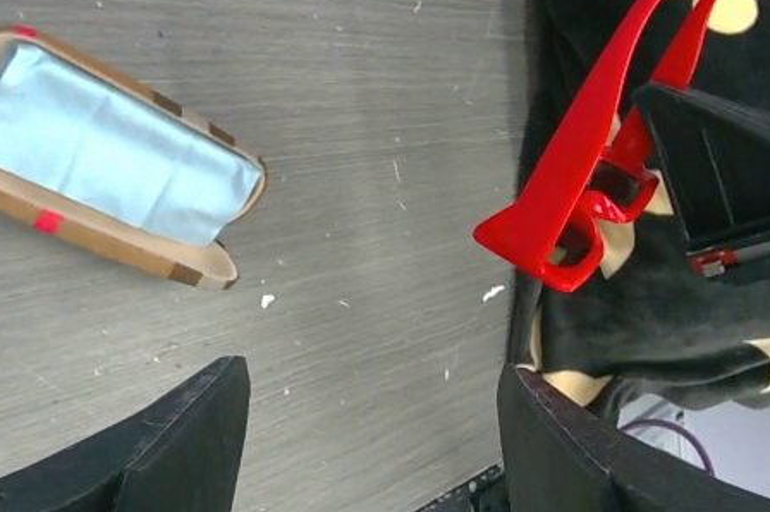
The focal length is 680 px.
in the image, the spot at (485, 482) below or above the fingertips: Below.
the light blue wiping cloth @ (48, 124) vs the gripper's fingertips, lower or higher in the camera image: Higher.
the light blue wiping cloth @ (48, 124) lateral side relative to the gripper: Left.
